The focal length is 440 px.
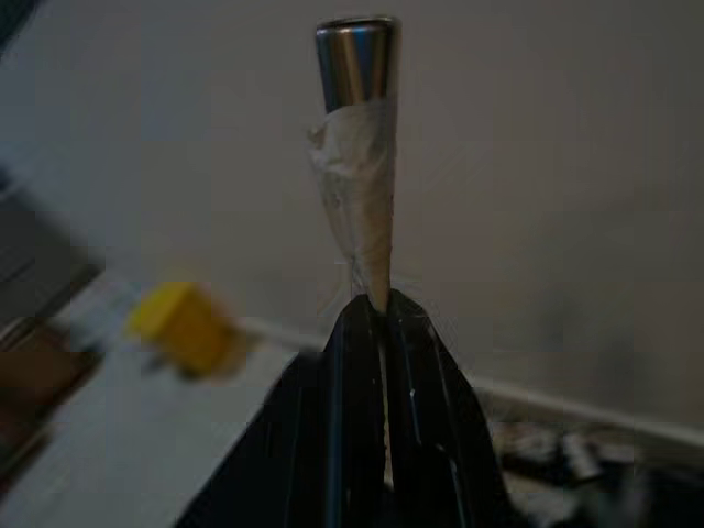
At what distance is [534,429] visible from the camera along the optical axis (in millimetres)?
777

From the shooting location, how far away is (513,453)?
30.19 inches

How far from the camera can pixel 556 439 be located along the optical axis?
75.7 cm

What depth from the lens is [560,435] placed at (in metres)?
0.76

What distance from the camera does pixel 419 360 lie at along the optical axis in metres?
0.08

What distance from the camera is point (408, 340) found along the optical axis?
0.08 m
